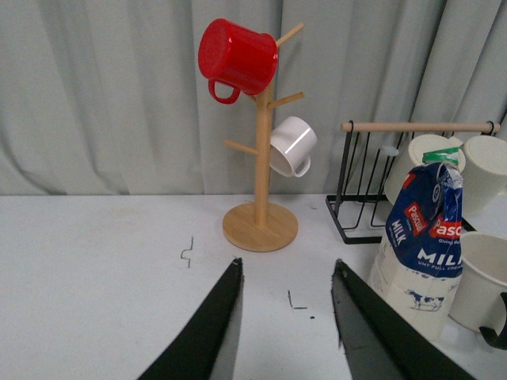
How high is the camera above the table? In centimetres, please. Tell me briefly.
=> It's 33.5 cm up.
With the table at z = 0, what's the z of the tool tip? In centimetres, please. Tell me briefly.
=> I'd estimate 26.3 cm.
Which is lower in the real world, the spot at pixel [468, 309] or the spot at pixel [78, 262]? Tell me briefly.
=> The spot at pixel [78, 262] is lower.
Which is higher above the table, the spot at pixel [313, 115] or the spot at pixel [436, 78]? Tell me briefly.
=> It's the spot at pixel [436, 78].
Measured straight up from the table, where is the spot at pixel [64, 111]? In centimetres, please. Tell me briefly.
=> Its height is 17.8 cm.
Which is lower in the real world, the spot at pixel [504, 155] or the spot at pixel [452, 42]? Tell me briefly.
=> The spot at pixel [504, 155] is lower.
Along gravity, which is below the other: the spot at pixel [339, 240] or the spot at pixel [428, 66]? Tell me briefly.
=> The spot at pixel [339, 240] is lower.
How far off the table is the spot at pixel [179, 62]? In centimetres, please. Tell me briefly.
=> Its height is 25.1 cm.
